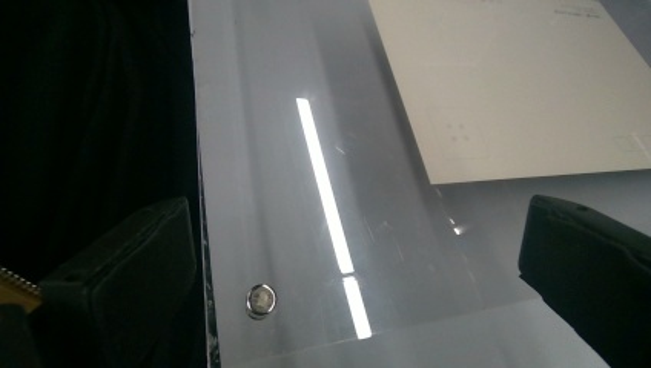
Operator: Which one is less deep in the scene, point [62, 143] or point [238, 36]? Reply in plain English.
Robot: Point [62, 143], by the look of it.
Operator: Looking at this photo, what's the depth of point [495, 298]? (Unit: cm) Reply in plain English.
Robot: The depth is 15.6 centimeters.
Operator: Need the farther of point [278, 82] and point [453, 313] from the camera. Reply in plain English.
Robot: Point [278, 82], it's more distant.
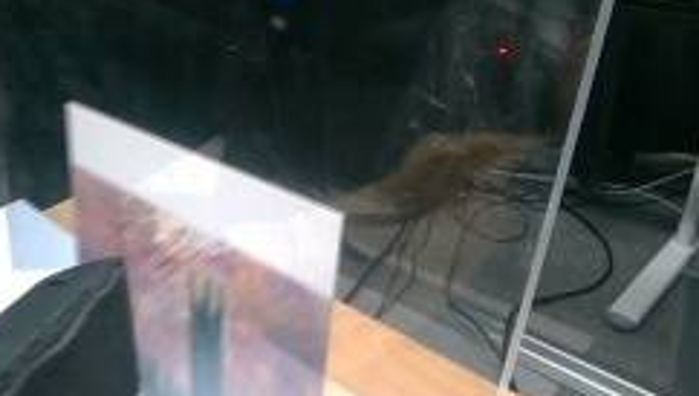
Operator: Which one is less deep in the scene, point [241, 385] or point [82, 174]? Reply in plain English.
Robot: Point [241, 385], by the look of it.
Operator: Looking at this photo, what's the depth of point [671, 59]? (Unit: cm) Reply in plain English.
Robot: The depth is 171.6 centimeters.
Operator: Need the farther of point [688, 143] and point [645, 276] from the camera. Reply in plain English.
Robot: Point [688, 143], it's more distant.
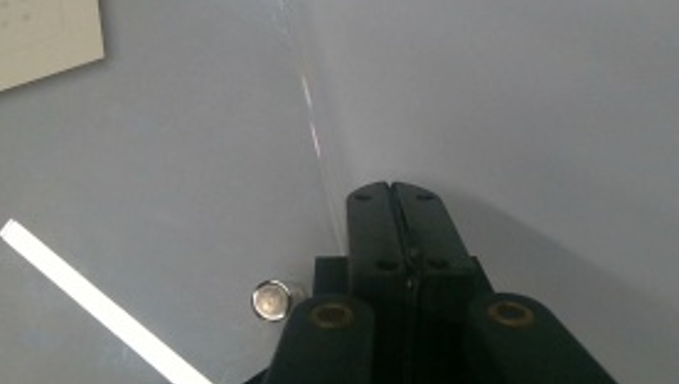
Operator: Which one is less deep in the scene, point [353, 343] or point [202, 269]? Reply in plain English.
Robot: Point [353, 343], by the look of it.
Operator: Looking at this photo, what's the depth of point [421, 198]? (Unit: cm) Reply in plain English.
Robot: The depth is 12.2 centimeters.
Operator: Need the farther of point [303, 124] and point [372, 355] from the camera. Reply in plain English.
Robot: Point [303, 124], it's more distant.
